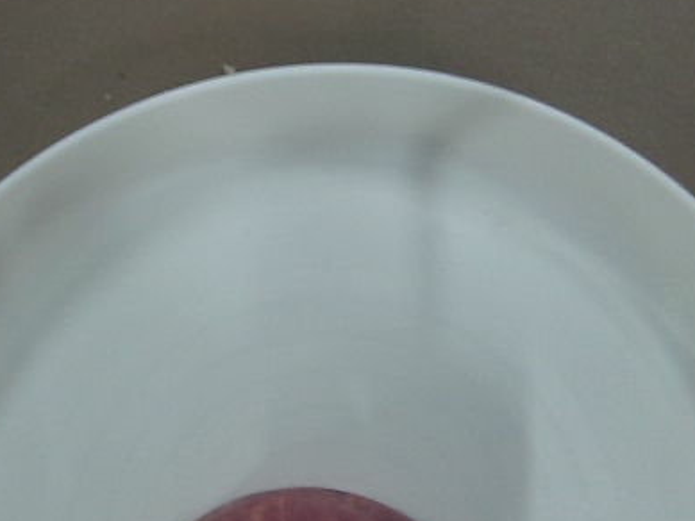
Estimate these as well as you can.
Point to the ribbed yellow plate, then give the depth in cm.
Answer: I can't spot any ribbed yellow plate.
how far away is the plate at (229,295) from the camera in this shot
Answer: The plate at (229,295) lies at roughly 15.4 cm from the camera.
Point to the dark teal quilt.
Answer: The camera can't see the dark teal quilt from here.
